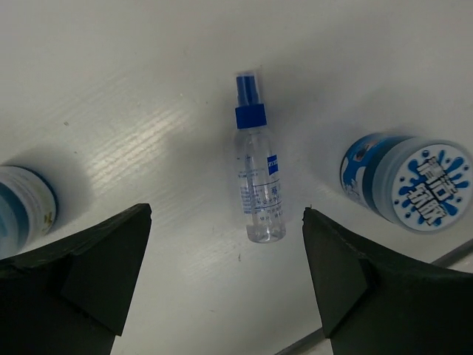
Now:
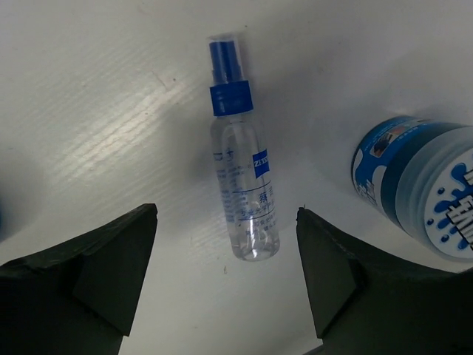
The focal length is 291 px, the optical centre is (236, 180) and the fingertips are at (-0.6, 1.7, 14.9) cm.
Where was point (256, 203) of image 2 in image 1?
[269, 195]
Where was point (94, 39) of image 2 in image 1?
[149, 72]
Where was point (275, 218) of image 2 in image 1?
[282, 209]
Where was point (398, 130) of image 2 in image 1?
[373, 141]
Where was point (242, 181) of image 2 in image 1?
[257, 180]
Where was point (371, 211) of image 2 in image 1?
[356, 204]
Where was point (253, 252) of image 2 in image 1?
[266, 236]
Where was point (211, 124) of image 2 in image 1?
[235, 135]
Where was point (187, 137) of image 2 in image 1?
[214, 146]
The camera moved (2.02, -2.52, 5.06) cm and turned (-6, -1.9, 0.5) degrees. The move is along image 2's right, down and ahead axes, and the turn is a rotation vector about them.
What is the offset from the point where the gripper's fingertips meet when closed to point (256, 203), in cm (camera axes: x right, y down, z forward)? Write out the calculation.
Same point in image 1: (269, 195)
Lens distortion: small
Without the rotation = (269, 195) rotated by (6, 1.9, -0.5) degrees = (279, 164)
Parallax in y = 164 - 203 = -39 px
Pixels from centre = 164 - 180 = -16 px
Depth = (focal length · move down - pixels from centre · move ahead) / parallax = (291 · (-2.52) - (-16) · 5.06) / (-39) = (-733.32 - (-80.96)) / (-39) = -652.36 / (-39) = 16.7 cm
Right of the camera = (x - centre x) · depth / focal length = (256 - 236) · 16.7 / 291 = 1.1 cm
Down from the camera = (y - centre y) · depth / focal length = (203 - 180) · 16.7 / 291 = 1.3 cm
Offset = (right, down, depth) - fingertips = (1.1, 1.3, 16.7) - (-0.6, 1.7, 14.9) = (1.7, -0.4, 1.8) cm
Between the fingers? maybe
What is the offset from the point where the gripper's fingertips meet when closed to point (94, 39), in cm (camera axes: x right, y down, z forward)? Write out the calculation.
Same point in image 1: (149, 72)
Lens distortion: small
Without the rotation = (149, 72) rotated by (6, 1.9, -0.5) degrees = (155, 38)
Parallax in x = 155 - 94 = 61 px
Pixels from centre = 155 - 236 = -81 px
Depth = (focal length · move right - pixels from centre · move ahead) / parallax = (291 · 2.02 - (-81) · 5.06) / 61 = (587.82 - (-409.86)) / 61 = 997.68 / 61 = 16.4 cm
Right of the camera = (x - centre x) · depth / focal length = (94 - 236) · 16.4 / 291 = -8.0 cm
Down from the camera = (y - centre y) · depth / focal length = (39 - 180) · 16.4 / 291 = -7.9 cm
Offset = (right, down, depth) - fingertips = (-8.0, -7.9, 16.4) - (-0.6, 1.7, 14.9) = (-7.4, -9.6, 1.5) cm
Between the fingers? no
